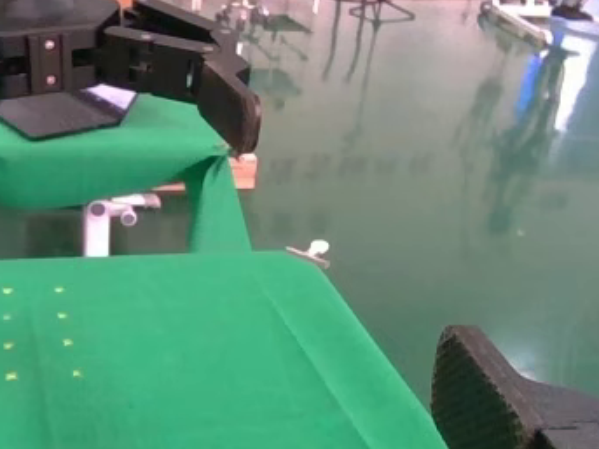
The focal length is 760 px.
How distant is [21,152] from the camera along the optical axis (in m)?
1.360

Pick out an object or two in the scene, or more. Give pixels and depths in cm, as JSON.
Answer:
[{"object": "green cloth", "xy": [172, 402], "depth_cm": 79.6}]

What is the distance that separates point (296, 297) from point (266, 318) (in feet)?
0.229

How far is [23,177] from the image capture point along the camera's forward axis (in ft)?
4.491

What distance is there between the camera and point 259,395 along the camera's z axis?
2.731ft

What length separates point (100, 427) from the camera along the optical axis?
741mm

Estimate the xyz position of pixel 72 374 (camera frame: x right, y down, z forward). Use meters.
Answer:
(-0.251, 0.166, 0.808)

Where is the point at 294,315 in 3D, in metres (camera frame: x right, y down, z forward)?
(-0.009, 0.118, 0.994)

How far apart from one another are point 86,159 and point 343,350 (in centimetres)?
69.9

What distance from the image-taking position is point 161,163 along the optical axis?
1453 millimetres

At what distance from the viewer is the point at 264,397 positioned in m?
0.830

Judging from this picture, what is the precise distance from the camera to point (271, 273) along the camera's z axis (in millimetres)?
1077

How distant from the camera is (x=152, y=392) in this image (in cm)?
80.6
